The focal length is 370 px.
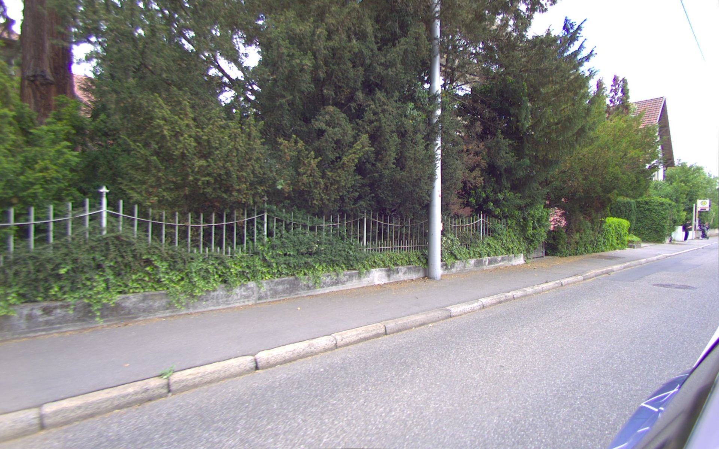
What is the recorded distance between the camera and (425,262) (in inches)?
338

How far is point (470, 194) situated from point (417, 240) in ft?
13.4

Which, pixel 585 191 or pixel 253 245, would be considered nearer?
pixel 253 245

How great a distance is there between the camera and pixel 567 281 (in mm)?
9010

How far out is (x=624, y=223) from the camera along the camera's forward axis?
61.6ft

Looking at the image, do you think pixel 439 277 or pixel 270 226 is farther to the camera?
pixel 439 277

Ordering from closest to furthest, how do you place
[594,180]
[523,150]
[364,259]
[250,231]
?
1. [250,231]
2. [364,259]
3. [523,150]
4. [594,180]

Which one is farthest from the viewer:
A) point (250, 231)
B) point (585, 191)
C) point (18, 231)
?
point (585, 191)

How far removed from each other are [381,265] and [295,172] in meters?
2.77

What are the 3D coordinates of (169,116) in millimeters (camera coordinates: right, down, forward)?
(-2531, -1373, 5091)

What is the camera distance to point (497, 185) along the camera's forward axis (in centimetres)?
1156

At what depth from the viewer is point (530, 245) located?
40.2ft

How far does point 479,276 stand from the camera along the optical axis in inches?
348

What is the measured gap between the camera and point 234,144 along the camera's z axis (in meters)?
5.33

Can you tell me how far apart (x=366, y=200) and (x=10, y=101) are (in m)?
5.71

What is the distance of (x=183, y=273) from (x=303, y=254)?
2047 mm

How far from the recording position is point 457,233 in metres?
9.77

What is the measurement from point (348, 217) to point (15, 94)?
5.62 metres

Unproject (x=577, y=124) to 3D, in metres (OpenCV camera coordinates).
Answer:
(5.90, -2.46, 9.84)

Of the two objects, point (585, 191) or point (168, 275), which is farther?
point (585, 191)

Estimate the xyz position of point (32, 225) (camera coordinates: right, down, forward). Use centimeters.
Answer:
(-401, 6, 463)

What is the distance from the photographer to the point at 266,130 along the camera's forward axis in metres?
6.46

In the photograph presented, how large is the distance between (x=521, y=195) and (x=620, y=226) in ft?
38.0
